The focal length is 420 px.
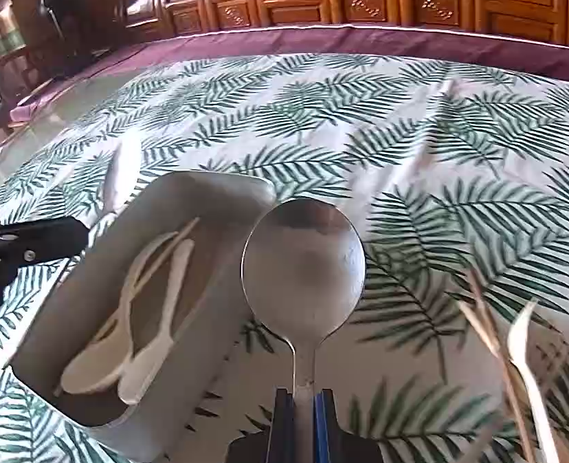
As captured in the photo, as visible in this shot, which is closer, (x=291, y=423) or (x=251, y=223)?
(x=291, y=423)

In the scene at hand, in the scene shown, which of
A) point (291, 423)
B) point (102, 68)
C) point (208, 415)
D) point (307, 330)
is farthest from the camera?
point (102, 68)

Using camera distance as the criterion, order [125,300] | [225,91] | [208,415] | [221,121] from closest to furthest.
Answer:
[208,415] < [125,300] < [221,121] < [225,91]

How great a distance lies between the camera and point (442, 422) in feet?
0.666

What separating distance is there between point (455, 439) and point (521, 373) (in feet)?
0.186

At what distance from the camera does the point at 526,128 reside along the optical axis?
405mm

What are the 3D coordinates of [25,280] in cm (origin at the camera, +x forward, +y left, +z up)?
(38.0, 27.0, -4.0)

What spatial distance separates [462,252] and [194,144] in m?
0.334

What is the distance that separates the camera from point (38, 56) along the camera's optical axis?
1.507m

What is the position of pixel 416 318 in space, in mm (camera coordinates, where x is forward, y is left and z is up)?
(259, -85, -54)

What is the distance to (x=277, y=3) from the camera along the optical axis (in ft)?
4.203

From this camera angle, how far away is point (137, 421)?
0.192m

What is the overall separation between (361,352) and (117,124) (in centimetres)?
54.8

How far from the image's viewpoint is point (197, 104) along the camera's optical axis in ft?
1.954

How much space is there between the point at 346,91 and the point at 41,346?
0.450 m

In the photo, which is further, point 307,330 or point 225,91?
point 225,91

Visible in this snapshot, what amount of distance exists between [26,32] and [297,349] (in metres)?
2.004

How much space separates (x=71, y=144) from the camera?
0.617m

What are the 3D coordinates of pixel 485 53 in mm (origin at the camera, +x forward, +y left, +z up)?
(869, -465, 444)

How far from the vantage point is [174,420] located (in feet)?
0.725

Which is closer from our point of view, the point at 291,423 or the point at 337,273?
the point at 291,423

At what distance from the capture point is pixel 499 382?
21.2 cm

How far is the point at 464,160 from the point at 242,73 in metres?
0.418
